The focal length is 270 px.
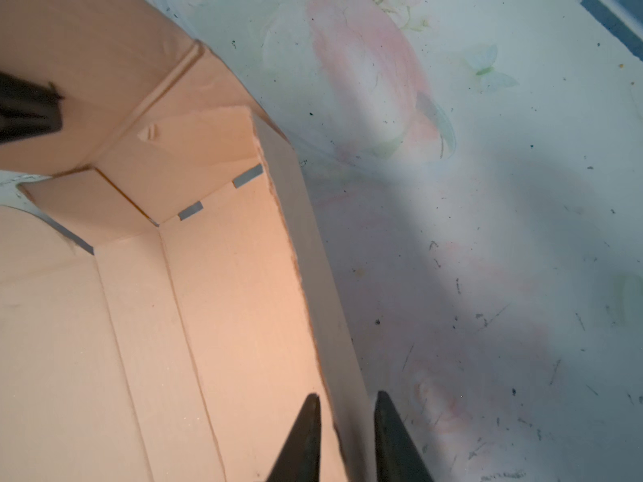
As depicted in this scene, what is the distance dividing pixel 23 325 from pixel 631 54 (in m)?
0.49

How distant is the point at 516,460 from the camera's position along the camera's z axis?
0.15 meters

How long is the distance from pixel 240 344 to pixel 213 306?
0.03 meters

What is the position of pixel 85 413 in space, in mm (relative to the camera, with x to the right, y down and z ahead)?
(-135, 93, 165)

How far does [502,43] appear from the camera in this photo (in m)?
0.23

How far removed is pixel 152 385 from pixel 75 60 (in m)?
0.15

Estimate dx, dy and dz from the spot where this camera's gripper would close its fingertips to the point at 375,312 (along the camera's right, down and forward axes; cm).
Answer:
(2.9, -0.9, 8.5)

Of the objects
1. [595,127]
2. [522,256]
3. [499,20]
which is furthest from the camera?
[499,20]

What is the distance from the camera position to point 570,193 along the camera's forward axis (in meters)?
0.19

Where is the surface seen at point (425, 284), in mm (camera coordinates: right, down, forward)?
(72, 28, 180)

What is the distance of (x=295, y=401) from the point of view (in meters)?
0.15

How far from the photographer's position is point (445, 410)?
161mm

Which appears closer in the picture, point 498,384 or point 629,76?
point 498,384

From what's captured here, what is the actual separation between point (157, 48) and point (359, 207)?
0.440 feet

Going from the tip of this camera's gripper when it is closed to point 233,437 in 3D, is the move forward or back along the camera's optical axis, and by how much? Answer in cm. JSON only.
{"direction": "forward", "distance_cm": 6.2}

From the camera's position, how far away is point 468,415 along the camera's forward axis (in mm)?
160

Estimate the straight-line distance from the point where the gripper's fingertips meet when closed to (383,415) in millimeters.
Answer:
19

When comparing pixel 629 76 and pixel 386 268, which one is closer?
pixel 386 268

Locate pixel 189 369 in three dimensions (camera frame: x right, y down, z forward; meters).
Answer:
(-0.078, 0.072, 0.167)

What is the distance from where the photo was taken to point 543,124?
0.21 metres

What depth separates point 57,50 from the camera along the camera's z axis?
85 mm

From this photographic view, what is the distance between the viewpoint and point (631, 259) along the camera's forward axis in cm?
17.9

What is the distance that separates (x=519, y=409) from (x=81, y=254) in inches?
11.51

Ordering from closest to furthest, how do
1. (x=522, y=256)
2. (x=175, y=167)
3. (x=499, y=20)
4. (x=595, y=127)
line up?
(x=175, y=167)
(x=522, y=256)
(x=595, y=127)
(x=499, y=20)

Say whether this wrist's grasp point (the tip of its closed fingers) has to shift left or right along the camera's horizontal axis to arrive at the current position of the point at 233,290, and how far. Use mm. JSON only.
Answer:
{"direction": "left", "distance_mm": 59}

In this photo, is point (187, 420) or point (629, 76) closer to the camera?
point (187, 420)

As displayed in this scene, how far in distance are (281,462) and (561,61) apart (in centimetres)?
32.8
